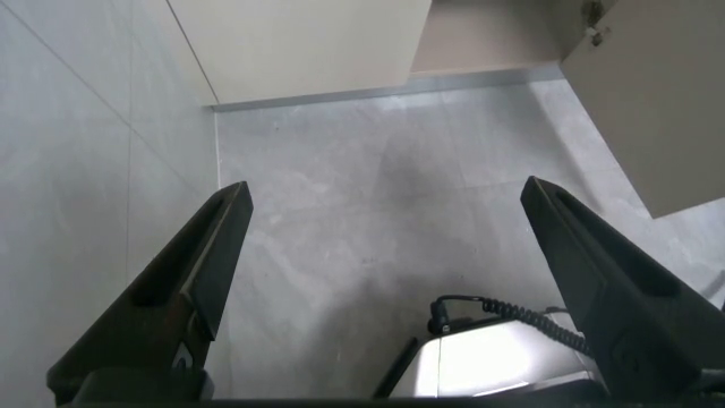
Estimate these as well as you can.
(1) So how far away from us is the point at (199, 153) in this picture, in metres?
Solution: Around 0.681 metres.
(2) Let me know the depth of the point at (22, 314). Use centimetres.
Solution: Around 24.6 centimetres.
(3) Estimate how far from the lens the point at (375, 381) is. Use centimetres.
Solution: Around 70.8 centimetres.
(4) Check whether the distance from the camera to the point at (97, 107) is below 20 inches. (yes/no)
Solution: Yes.
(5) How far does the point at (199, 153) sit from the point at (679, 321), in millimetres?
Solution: Around 717 millimetres.
